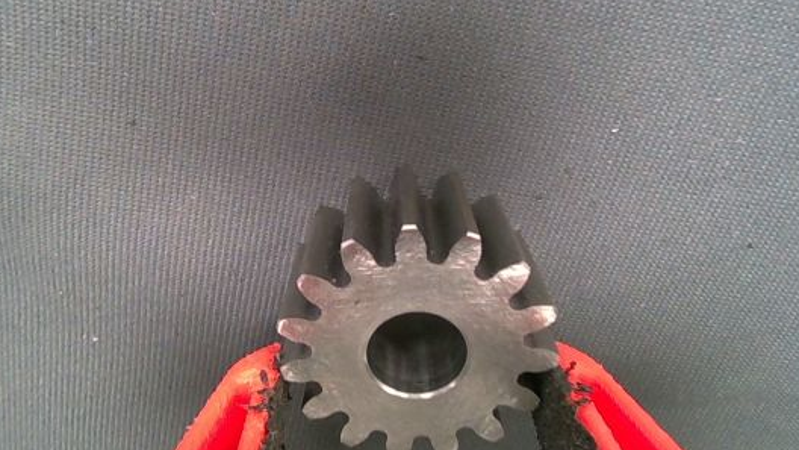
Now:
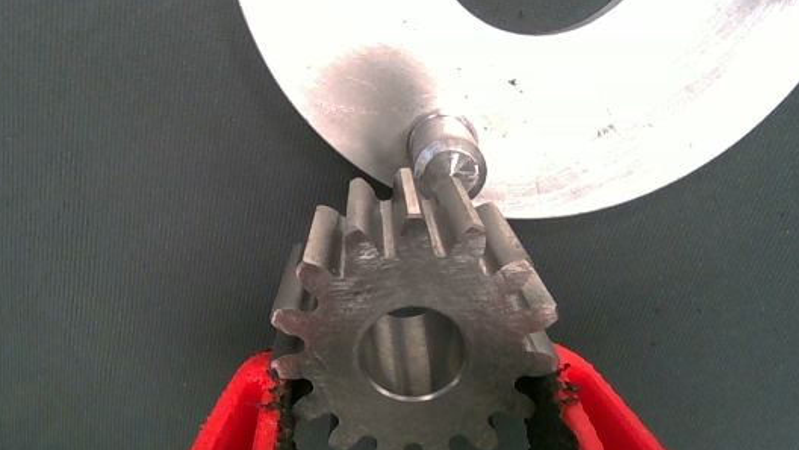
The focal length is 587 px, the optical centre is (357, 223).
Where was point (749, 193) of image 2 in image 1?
out of view
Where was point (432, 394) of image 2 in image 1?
moved
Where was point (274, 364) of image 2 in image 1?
on the gripper
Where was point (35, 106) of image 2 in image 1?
out of view
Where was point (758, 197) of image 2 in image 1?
out of view
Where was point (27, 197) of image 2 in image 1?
out of view
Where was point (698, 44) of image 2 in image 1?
out of view
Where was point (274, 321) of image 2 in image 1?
on the gripper
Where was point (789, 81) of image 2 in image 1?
out of view
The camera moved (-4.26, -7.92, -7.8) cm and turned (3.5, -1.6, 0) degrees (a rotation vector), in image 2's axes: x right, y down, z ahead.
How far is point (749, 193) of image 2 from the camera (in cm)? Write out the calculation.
Match in image 1: out of view, so can't triangulate
Depth by eye ≈ 14.6 cm
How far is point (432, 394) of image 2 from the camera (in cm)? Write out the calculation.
Match in image 1: it moved, so can't triangulate
Depth by eye ≈ 8.4 cm
